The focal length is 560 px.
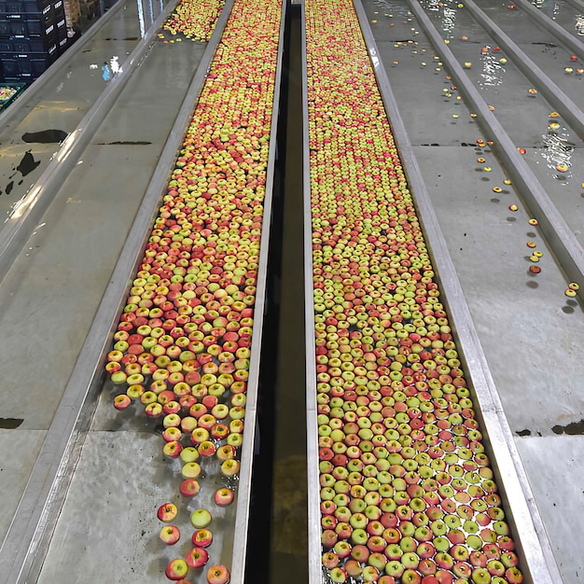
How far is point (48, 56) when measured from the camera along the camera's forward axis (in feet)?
20.5

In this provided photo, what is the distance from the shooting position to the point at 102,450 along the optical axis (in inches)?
99.5

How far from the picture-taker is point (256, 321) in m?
3.10

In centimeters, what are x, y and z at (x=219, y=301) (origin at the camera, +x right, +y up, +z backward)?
(-42, -6, -328)

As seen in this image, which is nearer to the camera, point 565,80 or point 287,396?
point 287,396

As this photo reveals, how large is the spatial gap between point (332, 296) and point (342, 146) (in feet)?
6.76

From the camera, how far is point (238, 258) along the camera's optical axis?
3.59 m

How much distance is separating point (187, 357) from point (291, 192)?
238 cm

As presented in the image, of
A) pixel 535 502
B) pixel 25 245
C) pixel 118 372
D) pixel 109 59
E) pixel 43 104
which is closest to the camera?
pixel 535 502

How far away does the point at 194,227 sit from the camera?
3889 mm

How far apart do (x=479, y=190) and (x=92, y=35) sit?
18.1 ft

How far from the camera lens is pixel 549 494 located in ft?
7.95

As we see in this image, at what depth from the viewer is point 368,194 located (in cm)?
430

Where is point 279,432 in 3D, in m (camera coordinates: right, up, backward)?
(-0.07, -0.77, -3.04)

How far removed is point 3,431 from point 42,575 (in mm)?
767

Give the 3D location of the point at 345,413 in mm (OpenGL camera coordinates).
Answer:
(255, -579, -2652)

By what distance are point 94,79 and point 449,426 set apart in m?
5.33

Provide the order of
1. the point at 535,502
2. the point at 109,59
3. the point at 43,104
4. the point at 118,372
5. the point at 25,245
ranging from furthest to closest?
1. the point at 109,59
2. the point at 43,104
3. the point at 25,245
4. the point at 118,372
5. the point at 535,502

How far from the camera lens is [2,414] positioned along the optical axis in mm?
2682

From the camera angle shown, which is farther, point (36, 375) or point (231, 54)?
point (231, 54)

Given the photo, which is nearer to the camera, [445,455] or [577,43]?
[445,455]

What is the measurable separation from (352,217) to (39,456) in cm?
255

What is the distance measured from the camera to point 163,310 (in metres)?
3.20
